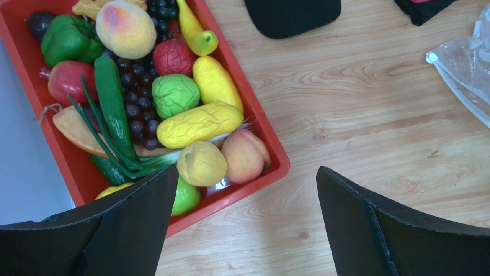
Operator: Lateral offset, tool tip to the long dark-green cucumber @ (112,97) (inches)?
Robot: 7.1in left
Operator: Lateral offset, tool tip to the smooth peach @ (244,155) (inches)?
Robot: 0.2in left
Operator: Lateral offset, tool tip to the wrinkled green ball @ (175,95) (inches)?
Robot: 4.0in left
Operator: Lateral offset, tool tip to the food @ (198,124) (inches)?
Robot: 2.7in left
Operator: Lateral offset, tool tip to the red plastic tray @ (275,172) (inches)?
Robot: 1.5in right
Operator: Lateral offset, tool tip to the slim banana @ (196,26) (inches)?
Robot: 3.4in left
